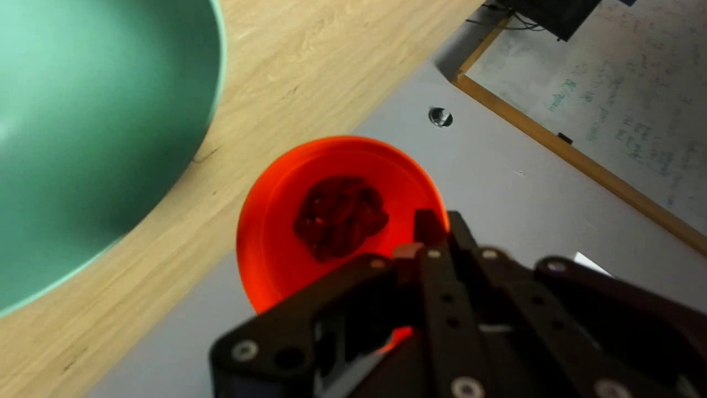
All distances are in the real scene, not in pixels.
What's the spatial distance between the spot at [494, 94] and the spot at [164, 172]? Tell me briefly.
approx 1.233 meters
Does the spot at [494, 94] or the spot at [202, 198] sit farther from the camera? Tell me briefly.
the spot at [494, 94]
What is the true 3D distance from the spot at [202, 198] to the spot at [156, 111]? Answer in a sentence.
They're about 0.228 meters apart.
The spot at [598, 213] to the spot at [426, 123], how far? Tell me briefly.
roughly 0.517 meters
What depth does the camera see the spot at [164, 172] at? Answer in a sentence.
It's about 0.187 meters away.
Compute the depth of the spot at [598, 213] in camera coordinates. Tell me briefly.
Depth: 1.078 meters.
